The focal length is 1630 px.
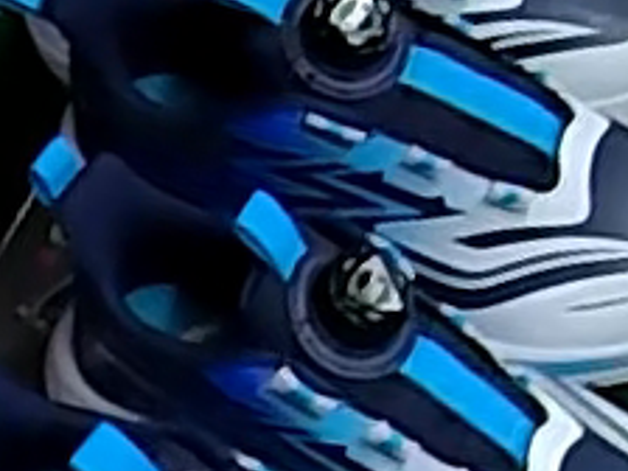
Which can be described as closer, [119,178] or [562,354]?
[119,178]

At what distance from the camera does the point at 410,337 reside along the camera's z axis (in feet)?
1.610

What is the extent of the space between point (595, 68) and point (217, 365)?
214 millimetres

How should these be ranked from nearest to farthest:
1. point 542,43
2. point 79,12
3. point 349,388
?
1. point 349,388
2. point 79,12
3. point 542,43

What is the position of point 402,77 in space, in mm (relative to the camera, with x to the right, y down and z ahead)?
(29, -53, 546)

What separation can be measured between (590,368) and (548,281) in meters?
0.037

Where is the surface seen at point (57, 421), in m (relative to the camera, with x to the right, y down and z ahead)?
(-0.079, 0.057, 0.494)

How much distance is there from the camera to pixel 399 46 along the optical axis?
0.545 metres

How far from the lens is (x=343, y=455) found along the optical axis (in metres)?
0.494

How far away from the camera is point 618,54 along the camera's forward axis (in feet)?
2.039

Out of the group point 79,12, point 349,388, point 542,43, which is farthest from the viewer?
point 542,43

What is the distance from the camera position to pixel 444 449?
19.43 inches

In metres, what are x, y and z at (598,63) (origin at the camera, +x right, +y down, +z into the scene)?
(0.107, -0.065, 0.622)

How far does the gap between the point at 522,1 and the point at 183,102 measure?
0.446 feet

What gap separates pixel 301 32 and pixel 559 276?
0.401 ft

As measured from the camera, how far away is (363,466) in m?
0.495

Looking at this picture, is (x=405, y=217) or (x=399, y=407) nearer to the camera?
(x=399, y=407)

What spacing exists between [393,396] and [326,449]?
2.6 cm

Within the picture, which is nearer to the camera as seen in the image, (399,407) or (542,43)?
(399,407)

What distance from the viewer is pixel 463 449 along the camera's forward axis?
1.625ft

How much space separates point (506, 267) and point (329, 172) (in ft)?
0.232

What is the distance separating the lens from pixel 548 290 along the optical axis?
56.3 centimetres

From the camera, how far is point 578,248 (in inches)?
22.15
